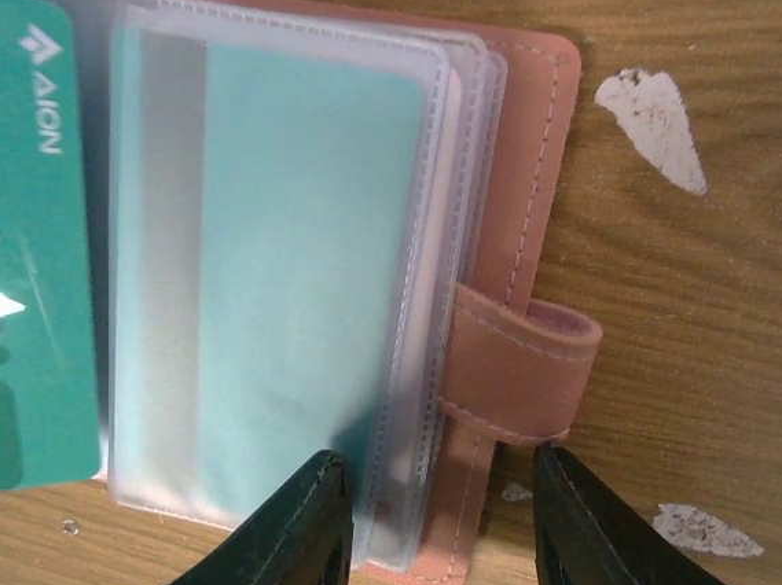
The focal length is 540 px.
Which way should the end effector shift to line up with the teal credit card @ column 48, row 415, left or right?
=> left
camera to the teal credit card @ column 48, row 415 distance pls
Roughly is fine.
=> 0.10 meters
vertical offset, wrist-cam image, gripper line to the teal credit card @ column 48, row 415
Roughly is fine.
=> up: 0.01 meters
